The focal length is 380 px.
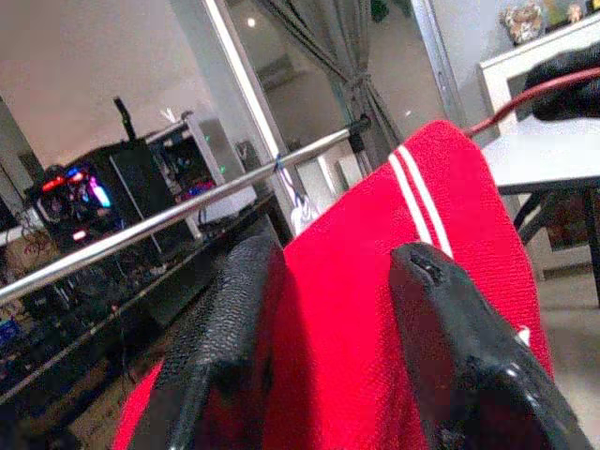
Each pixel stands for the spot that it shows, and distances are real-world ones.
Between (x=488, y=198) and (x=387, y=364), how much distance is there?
0.059 meters

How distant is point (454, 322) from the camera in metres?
0.063

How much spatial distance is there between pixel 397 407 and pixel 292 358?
0.99 inches

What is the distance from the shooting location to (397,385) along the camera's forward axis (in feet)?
0.273

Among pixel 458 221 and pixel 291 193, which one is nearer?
pixel 458 221

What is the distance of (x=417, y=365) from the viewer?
7.0 centimetres

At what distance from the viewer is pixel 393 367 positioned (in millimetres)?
85

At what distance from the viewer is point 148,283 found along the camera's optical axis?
3.492 feet

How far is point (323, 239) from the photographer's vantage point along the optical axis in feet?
0.361

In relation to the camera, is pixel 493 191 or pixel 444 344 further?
pixel 493 191

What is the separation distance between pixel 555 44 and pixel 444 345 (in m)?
1.382

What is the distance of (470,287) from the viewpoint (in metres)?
0.069

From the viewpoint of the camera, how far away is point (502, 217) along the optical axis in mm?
110

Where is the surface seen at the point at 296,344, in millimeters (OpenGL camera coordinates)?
(-1, -28, -91)

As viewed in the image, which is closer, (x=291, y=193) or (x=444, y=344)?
(x=444, y=344)

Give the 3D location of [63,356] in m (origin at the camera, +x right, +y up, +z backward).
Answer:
(-0.554, -0.301, -0.872)

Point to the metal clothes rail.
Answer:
(187, 211)

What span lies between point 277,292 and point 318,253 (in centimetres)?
2.7
